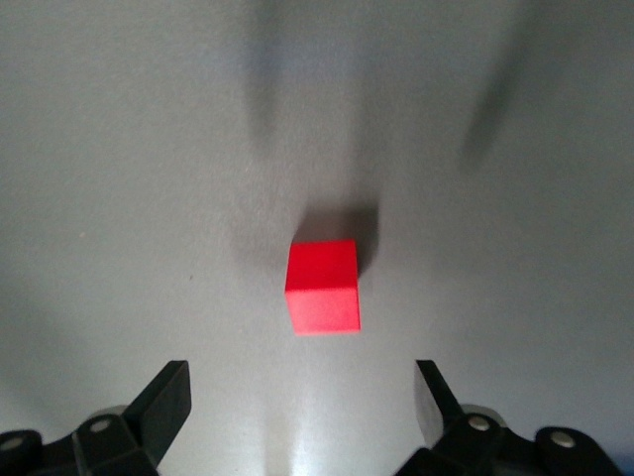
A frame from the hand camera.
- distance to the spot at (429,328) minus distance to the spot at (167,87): 104 mm
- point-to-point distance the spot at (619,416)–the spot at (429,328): 224 mm
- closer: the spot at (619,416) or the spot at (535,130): The spot at (535,130)
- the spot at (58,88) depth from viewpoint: 160 mm
